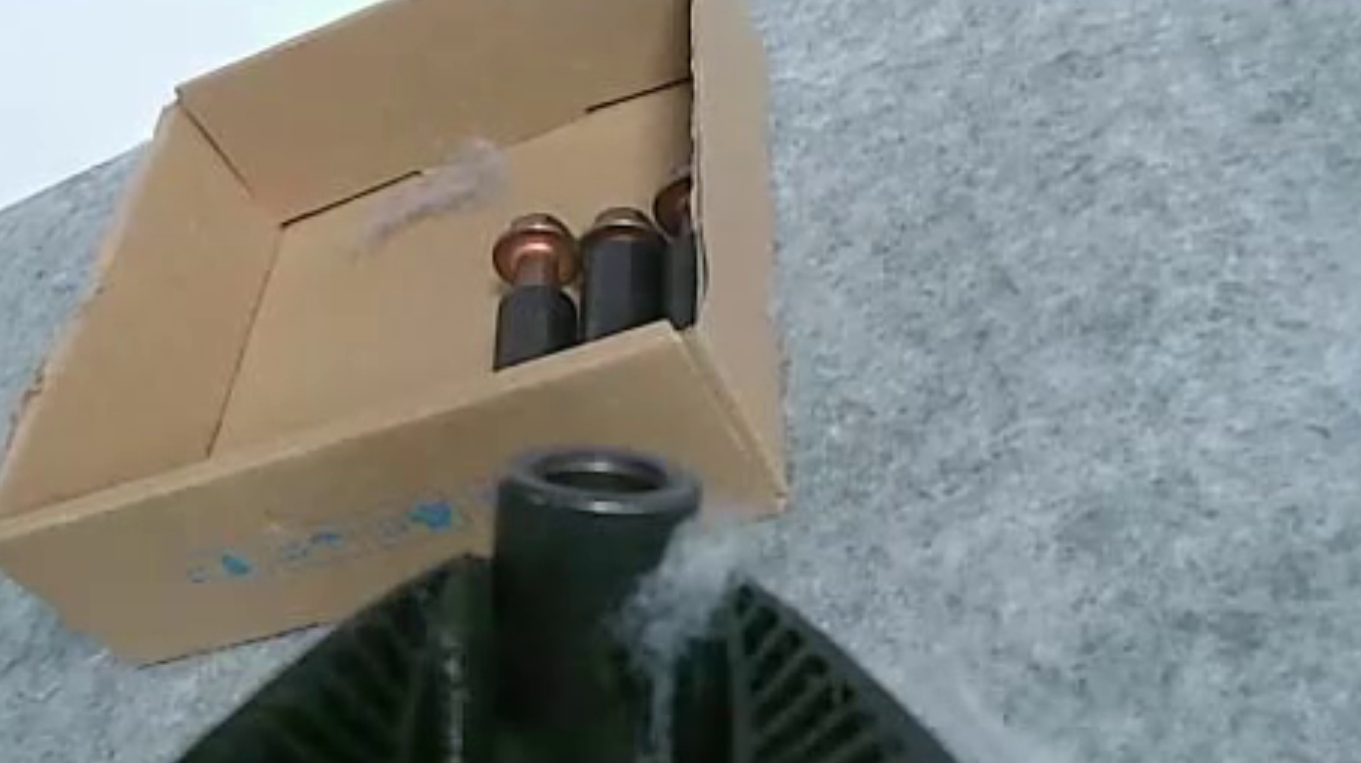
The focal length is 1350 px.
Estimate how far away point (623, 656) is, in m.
0.124
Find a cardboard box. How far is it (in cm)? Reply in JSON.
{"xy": [350, 440], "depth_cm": 22.6}
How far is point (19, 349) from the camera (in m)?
0.416
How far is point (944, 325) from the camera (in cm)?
25.0
